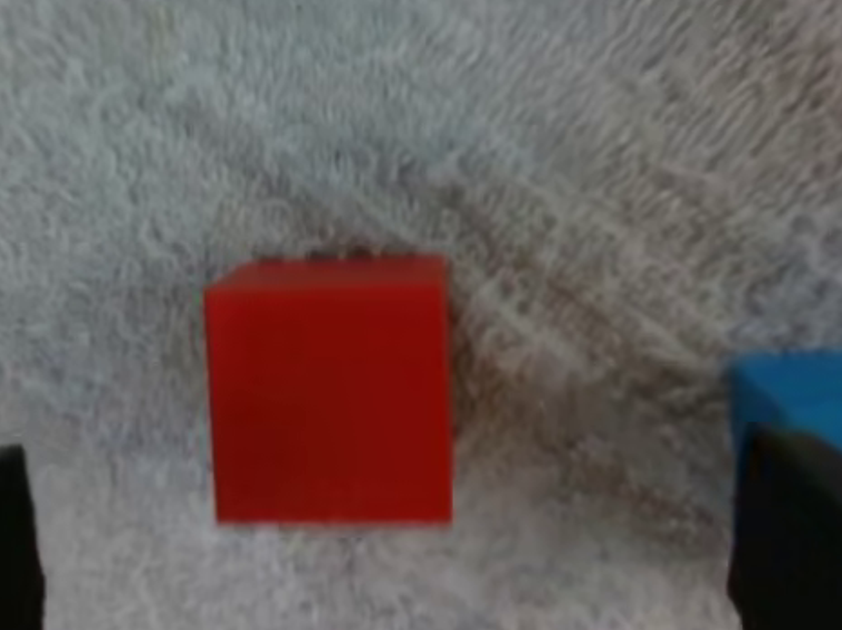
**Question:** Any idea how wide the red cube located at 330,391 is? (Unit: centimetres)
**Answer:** 3.8 cm

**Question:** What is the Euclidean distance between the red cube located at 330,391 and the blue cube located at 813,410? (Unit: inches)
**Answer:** 3.1 in

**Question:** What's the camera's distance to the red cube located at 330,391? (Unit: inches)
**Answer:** 6.7 in

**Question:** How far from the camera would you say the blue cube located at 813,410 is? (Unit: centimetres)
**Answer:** 17.7 cm

